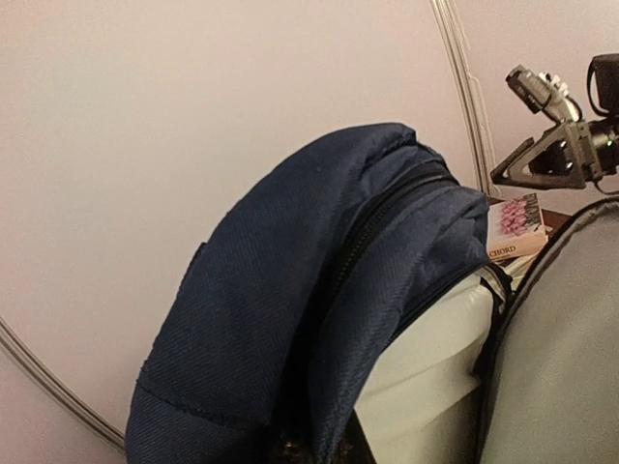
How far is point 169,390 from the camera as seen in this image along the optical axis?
7.7 cm

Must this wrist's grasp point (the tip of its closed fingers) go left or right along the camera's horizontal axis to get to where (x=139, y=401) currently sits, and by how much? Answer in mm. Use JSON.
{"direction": "left", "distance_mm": 54}

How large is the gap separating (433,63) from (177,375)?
2.921ft

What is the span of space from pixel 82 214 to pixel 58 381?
1.104 feet

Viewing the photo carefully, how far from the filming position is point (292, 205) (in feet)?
0.30

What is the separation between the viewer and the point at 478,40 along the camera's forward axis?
671 mm

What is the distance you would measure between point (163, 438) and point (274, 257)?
2.43 inches

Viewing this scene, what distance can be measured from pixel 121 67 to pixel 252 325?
548mm

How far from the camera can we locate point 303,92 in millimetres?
584

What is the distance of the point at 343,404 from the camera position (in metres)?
0.07

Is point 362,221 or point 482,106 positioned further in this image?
point 482,106

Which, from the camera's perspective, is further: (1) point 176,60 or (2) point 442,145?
(2) point 442,145

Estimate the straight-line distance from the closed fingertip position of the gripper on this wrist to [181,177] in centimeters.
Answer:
51.0

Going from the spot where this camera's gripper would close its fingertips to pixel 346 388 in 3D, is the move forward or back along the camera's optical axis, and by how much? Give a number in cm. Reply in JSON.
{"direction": "back", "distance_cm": 2.0}

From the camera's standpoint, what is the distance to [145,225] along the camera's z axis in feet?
1.65

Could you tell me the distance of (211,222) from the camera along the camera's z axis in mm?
561

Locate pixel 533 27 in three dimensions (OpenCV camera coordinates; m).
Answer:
(0.498, -0.495, 0.523)

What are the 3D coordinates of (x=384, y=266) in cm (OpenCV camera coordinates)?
(1.9, 0.7, 8.9)

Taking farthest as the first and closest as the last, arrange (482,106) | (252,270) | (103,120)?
(482,106), (103,120), (252,270)

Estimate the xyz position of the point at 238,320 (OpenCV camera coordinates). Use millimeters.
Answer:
(-21, 21, 82)

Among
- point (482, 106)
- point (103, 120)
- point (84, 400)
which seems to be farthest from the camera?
point (482, 106)

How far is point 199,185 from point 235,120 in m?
0.13

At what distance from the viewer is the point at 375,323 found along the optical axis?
0.08 metres

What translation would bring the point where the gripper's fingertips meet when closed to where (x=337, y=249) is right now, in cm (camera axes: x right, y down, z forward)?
(0.5, -5.1, 0.2)

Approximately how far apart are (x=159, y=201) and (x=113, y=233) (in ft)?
0.32

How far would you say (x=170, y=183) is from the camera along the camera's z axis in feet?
1.67

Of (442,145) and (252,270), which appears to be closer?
(252,270)
